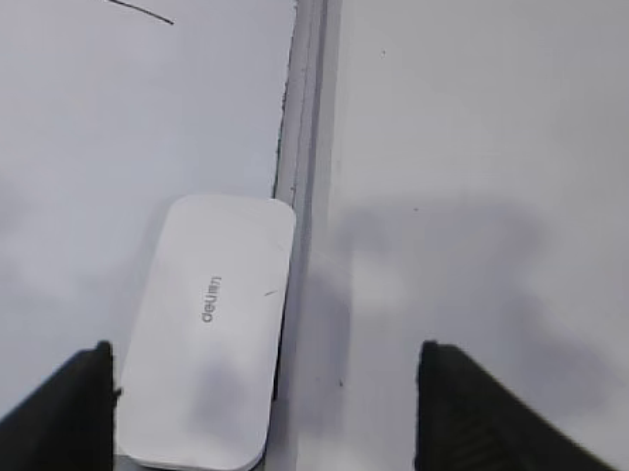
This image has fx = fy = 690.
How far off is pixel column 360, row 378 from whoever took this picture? Estimated at 31.9 centimetres.
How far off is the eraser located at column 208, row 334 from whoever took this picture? Estimated at 28.5 centimetres.
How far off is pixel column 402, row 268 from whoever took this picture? Estimated at 35.3 centimetres.
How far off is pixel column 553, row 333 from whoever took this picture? Estimated at 34.0 centimetres.
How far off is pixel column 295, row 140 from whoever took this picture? Estimated at 38.8 centimetres.
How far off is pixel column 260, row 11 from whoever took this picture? Estimated at 45.2 centimetres.
